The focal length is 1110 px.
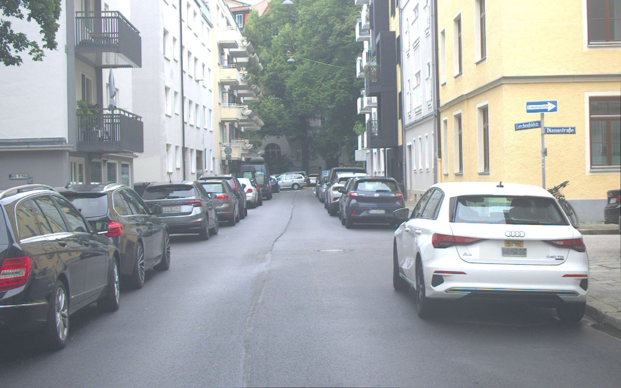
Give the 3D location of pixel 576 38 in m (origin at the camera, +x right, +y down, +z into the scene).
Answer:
(7.12, -4.00, 29.43)

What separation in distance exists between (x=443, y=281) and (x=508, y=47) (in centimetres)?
1973

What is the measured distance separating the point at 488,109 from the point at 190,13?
1271 inches

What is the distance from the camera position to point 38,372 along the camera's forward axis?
8.86m

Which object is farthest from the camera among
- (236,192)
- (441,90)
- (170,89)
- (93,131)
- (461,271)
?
(170,89)

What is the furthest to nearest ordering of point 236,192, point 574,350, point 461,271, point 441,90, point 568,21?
1. point 441,90
2. point 236,192
3. point 568,21
4. point 461,271
5. point 574,350

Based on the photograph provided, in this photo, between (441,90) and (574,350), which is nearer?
(574,350)

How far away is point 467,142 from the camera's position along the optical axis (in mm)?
38099

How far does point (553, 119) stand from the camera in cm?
2934

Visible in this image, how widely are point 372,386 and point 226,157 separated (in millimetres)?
71204

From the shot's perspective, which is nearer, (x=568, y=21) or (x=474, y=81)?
(x=568, y=21)

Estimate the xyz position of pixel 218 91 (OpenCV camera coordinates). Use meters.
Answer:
(-6.04, -6.61, 74.58)

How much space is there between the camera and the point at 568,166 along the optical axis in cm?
2950

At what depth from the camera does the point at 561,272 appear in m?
10.9

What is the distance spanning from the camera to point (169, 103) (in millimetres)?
52571

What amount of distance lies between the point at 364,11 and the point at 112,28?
44017 mm

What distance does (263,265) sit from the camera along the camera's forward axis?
17.8 m

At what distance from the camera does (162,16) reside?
5240cm

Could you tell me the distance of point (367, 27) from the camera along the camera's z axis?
7817cm

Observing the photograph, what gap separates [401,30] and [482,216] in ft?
160

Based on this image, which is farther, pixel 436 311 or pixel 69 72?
pixel 69 72

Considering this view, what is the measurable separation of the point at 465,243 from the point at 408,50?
1865 inches

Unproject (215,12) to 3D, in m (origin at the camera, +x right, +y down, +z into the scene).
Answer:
(-6.36, -12.08, 75.80)
